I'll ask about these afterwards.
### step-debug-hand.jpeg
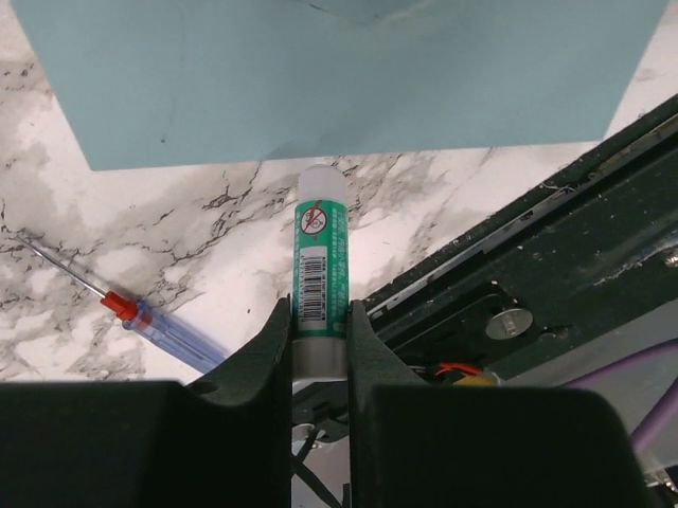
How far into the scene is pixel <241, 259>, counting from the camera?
21.1 cm
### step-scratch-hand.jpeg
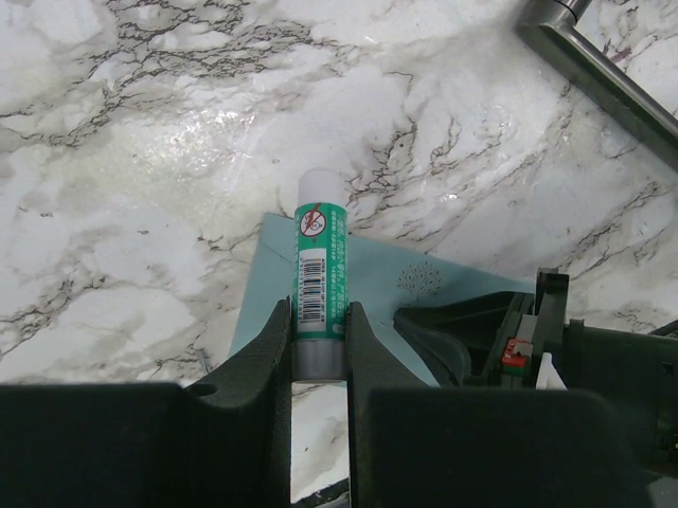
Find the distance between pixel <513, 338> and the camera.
17.2 cm
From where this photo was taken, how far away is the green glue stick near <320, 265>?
13.6 cm
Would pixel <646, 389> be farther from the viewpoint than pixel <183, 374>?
no
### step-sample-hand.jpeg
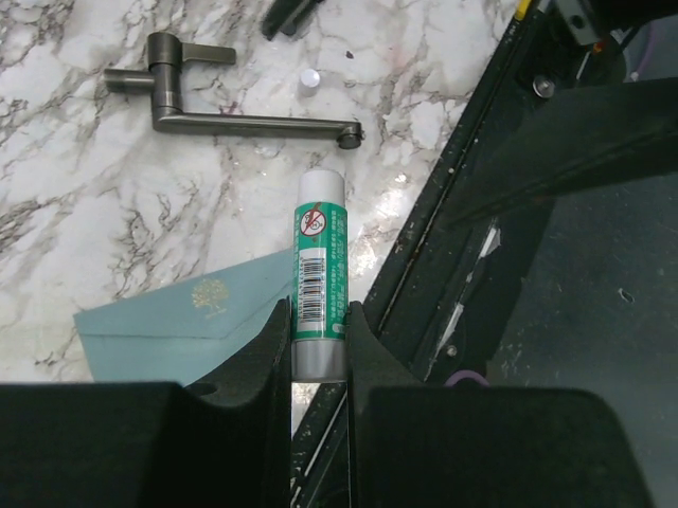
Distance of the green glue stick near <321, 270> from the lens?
13.5 cm
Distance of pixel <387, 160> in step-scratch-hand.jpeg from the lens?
25.4 cm
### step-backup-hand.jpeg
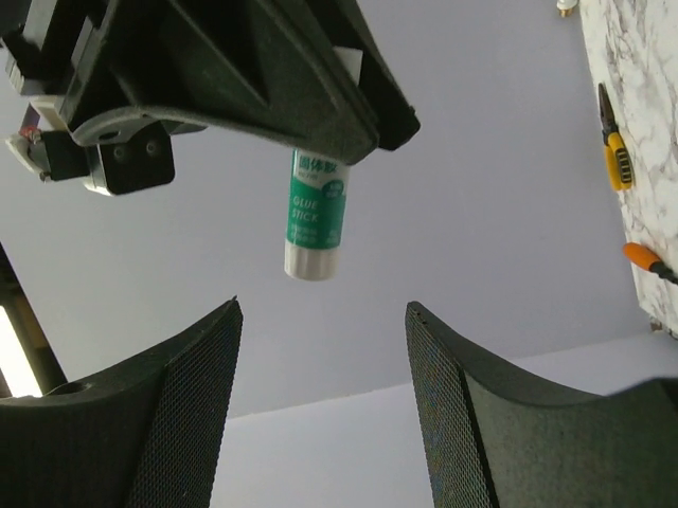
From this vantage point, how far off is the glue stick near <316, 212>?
13.6 cm
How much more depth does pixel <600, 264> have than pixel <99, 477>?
65.7 cm
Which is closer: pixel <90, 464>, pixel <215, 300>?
pixel <90, 464>
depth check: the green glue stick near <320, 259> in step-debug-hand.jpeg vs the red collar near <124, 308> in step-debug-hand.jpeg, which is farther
the red collar
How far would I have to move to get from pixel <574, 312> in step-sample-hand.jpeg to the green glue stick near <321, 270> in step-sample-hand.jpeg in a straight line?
43.7 cm
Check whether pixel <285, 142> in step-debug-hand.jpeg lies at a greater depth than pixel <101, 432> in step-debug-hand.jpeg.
yes
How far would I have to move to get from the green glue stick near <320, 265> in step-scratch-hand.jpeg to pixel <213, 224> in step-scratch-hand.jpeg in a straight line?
13.8 cm
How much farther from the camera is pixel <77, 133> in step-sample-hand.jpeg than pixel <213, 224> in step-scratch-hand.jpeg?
11.1 cm
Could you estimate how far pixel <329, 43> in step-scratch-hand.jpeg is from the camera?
23.0 cm
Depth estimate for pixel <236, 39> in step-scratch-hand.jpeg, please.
22.3 cm
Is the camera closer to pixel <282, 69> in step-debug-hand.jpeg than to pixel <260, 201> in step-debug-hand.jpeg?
yes
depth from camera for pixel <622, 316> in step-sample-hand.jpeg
48.8 cm
